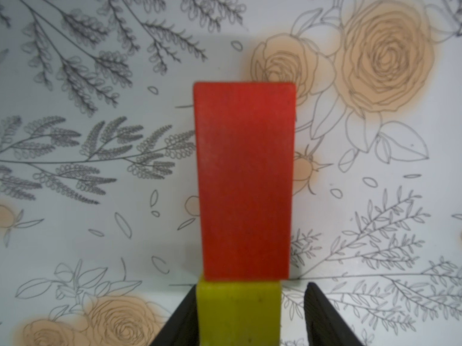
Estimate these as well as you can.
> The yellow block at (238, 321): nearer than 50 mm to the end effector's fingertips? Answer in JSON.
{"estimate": true}
